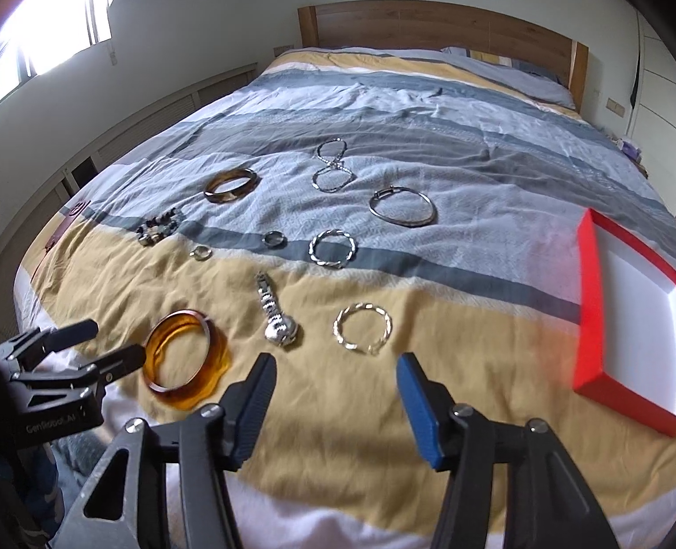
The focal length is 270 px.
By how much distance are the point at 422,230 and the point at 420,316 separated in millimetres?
98

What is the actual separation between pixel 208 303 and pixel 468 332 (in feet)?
0.67

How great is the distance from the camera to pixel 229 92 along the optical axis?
1524 millimetres

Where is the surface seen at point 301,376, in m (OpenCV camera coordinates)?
(-0.023, 0.062, 0.157)

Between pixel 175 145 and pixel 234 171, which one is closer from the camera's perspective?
pixel 234 171

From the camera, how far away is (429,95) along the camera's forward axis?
0.65 metres

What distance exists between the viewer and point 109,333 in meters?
0.20

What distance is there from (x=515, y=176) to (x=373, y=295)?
305 mm

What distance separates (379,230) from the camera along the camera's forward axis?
0.25 m

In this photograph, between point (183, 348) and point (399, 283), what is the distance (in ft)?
0.57

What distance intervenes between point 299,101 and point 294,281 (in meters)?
0.63

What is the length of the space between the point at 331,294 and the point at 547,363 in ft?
0.58

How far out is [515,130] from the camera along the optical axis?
18.48 inches

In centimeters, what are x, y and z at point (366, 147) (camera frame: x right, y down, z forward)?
(4.2, -18.9, 37.3)

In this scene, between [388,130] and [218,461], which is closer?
[218,461]

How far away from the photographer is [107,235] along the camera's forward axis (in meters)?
0.31

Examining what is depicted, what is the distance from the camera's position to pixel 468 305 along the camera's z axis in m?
0.19

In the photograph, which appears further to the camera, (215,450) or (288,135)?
(288,135)

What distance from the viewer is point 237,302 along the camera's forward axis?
0.21 m

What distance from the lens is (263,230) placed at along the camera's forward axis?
0.871 feet

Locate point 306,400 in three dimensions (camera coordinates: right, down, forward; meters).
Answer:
(-0.018, 0.072, 0.143)

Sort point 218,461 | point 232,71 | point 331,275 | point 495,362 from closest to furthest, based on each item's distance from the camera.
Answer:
point 218,461
point 495,362
point 331,275
point 232,71

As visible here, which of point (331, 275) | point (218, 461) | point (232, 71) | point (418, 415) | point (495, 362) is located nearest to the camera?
point (218, 461)
